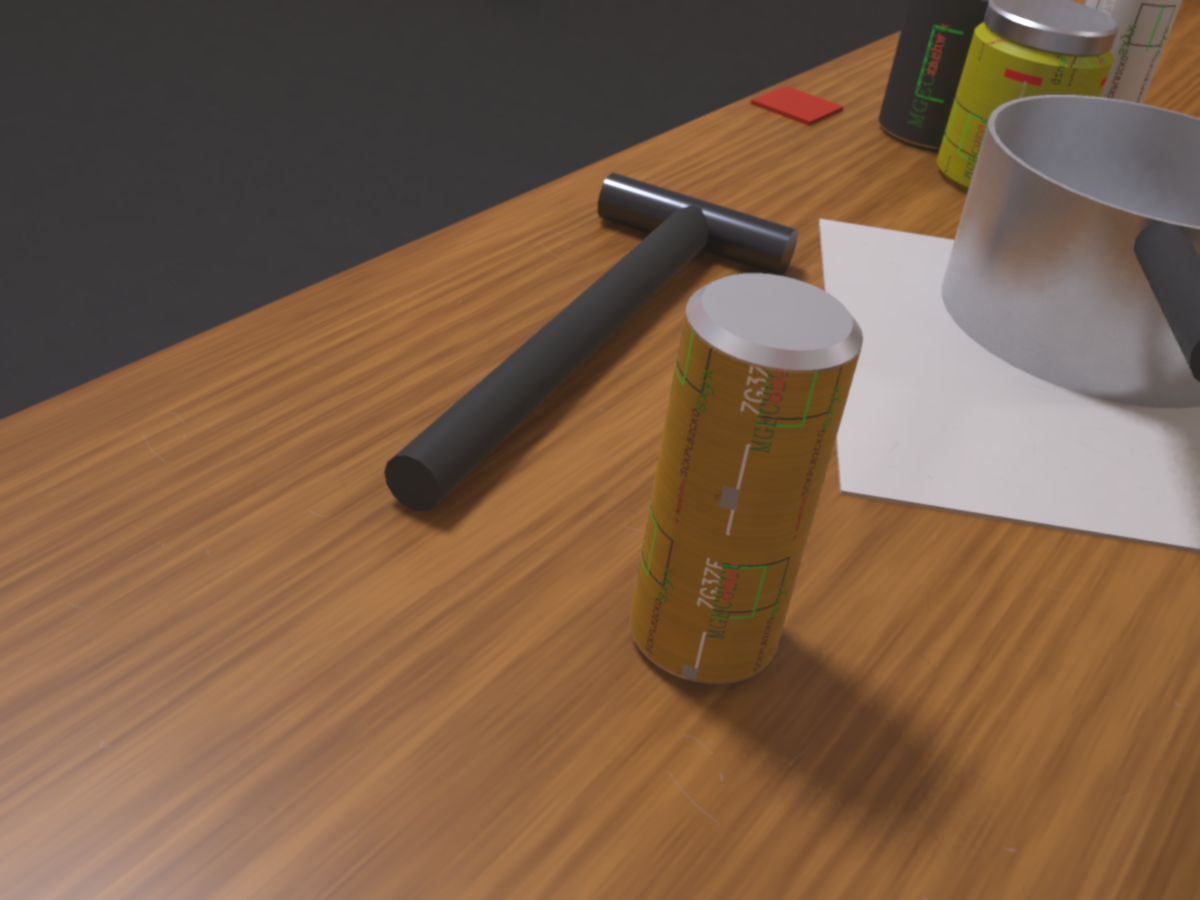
Q1. How much farther into the scene does the tile at (797, 105) lie than the can at (740, 472)? Tell me briefly.
A1. 20.8 inches.

Q2. Please determine whether the spot at (1105, 233) is closer to the camera than the spot at (839, 638). Yes or no?
A2. no

Q3. How far away does the hammer at (582, 328) sit from the point where this was shot? Tell me briefly.
A3. It's roughly 22.2 inches from the lens.

Q4. How much more distant than the spot at (196, 573) is the spot at (896, 18)? Tell me briefly.
A4. By about 138.8 inches.

Q5. Find which of the spot at (238, 333) and the spot at (376, 63) lies farther from the camera. Tell me briefly.
A5. The spot at (376, 63), it's more distant.

Q6. Camera-to-spot at (969, 52) range? Tell me briefly.
A6. Estimated at 31.1 inches.

Q7. Give an estimate of the distance between the spot at (1105, 233) and the hammer at (582, 328). Tell me briefly.
A7. Best guess: 9.6 inches.

